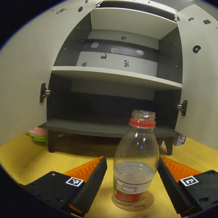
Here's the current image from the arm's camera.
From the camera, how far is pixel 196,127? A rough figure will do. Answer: 213 millimetres
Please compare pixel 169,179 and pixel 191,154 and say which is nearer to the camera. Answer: pixel 169,179
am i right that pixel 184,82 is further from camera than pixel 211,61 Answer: yep
